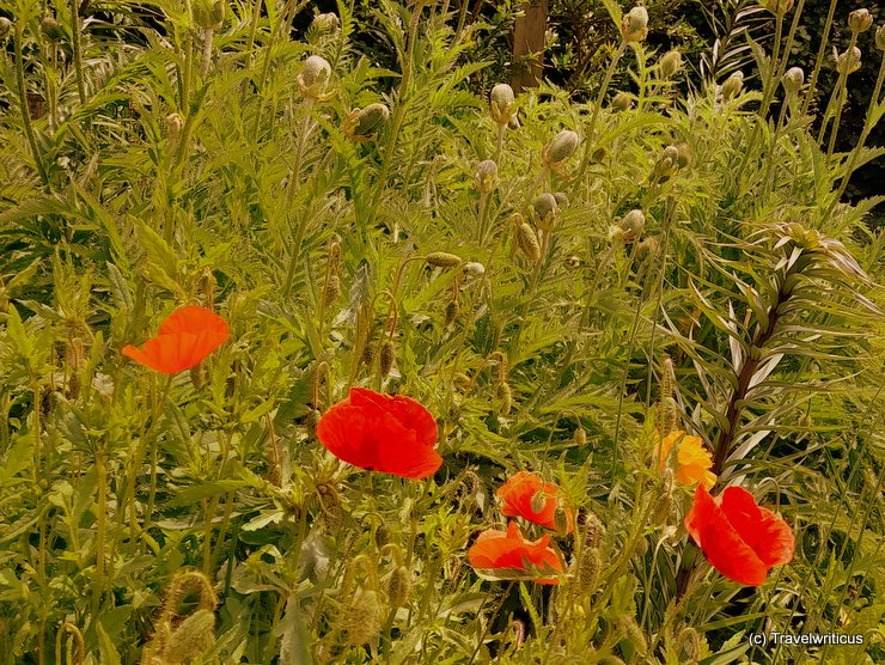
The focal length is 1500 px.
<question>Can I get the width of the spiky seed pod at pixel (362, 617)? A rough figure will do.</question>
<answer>2 cm.</answer>
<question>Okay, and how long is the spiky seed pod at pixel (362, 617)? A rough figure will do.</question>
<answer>3 cm.</answer>
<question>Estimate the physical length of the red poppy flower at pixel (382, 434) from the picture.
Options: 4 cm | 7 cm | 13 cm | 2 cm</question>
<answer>7 cm</answer>
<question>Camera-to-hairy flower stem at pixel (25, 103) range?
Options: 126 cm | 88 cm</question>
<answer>126 cm</answer>
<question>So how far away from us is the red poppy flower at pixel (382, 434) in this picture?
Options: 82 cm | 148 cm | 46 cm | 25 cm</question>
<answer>82 cm</answer>
